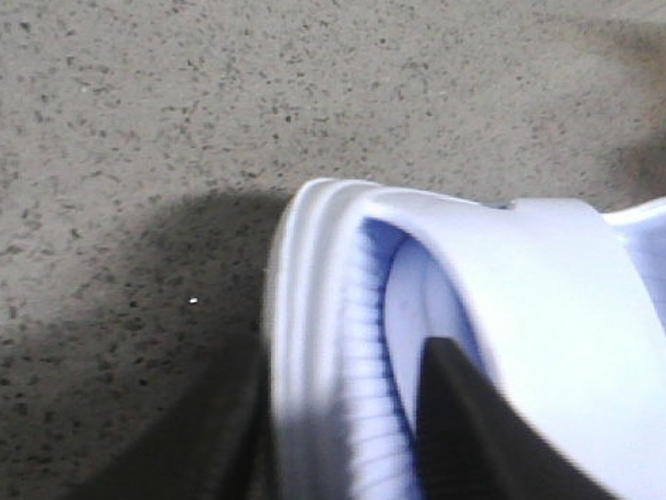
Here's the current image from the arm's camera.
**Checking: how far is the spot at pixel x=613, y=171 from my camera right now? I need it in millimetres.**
370

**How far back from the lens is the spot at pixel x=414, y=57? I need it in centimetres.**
29.3

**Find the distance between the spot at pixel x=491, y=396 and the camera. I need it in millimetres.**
95

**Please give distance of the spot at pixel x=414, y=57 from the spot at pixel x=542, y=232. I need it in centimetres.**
14.5

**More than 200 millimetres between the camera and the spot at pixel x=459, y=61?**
Yes

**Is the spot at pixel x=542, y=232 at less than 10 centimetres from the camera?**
No

